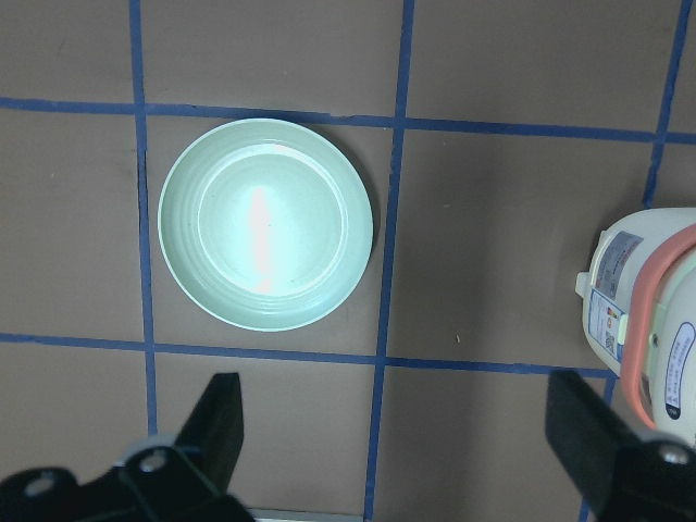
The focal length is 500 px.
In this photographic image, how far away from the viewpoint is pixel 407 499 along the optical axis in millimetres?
546

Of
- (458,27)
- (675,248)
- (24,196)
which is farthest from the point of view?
(24,196)

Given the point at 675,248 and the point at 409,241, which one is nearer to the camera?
the point at 675,248

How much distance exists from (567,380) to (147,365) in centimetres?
47.8

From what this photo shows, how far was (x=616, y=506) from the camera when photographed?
104 mm

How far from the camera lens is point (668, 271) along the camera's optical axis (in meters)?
0.340

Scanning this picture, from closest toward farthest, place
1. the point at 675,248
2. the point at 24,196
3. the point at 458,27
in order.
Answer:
the point at 675,248
the point at 458,27
the point at 24,196

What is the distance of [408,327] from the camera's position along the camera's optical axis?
0.508 meters

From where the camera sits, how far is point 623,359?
360 millimetres

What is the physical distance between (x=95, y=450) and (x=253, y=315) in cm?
23.8

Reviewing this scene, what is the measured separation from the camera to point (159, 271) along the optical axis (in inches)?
19.81

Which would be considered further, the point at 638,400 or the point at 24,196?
the point at 24,196

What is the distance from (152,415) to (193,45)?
1.228 feet

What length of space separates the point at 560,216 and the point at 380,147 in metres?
0.184

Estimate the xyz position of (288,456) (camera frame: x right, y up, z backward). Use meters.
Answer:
(-0.066, -0.207, -0.540)

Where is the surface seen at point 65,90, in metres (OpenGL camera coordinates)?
(-0.267, 0.161, -0.471)

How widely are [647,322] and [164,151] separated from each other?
0.427 meters

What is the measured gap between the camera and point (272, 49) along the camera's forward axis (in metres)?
0.459

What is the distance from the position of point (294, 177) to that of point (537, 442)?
1.217 feet

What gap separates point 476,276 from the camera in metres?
0.496

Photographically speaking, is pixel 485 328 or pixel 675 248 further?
pixel 485 328

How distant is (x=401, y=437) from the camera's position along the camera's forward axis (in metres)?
0.533

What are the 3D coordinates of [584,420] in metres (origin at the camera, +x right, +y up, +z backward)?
(0.057, -0.038, -0.122)
